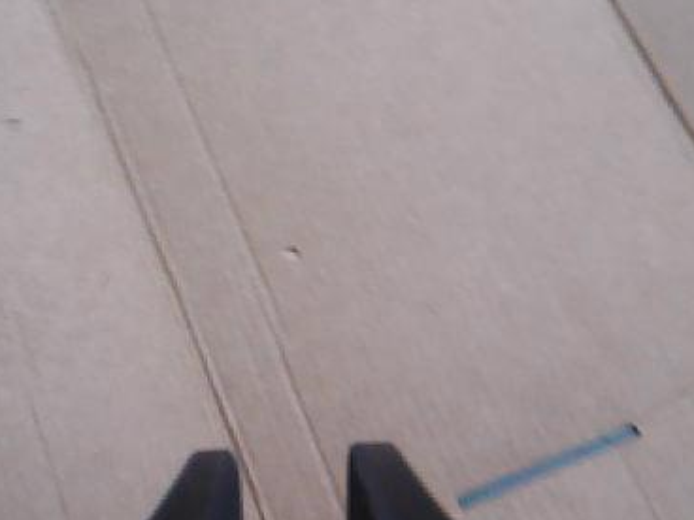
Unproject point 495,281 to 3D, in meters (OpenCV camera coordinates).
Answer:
(0.047, 0.007, 0.302)

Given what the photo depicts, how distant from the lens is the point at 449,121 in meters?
0.318

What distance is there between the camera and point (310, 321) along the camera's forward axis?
0.300 meters

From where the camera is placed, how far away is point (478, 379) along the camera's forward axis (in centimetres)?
29.4

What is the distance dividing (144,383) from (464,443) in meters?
0.103

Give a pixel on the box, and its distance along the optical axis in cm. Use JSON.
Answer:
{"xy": [347, 147], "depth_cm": 31.7}

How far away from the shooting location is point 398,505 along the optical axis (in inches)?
3.87

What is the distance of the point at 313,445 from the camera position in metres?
0.289

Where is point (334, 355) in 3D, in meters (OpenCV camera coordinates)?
(-0.004, 0.030, 0.297)

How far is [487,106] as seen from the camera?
0.319 m

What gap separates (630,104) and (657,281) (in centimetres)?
6.1

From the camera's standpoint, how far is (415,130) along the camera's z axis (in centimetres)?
31.8

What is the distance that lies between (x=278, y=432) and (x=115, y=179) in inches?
4.07

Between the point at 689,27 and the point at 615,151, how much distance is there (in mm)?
52

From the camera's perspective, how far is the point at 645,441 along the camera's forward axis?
0.943 feet
